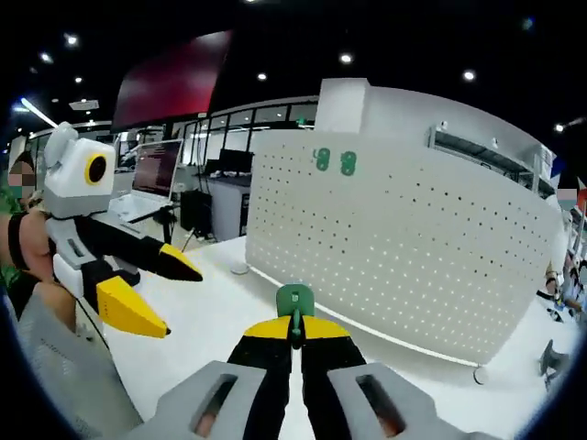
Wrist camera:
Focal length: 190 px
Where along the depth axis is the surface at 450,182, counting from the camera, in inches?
around 9.1 inches
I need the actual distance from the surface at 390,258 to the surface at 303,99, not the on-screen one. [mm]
around 3969 millimeters
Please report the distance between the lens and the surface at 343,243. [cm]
around 36.3 centimeters
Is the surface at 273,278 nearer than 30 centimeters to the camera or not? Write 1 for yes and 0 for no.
0
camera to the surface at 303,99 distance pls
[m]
around 3.295 meters
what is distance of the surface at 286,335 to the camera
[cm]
around 8.1 centimeters
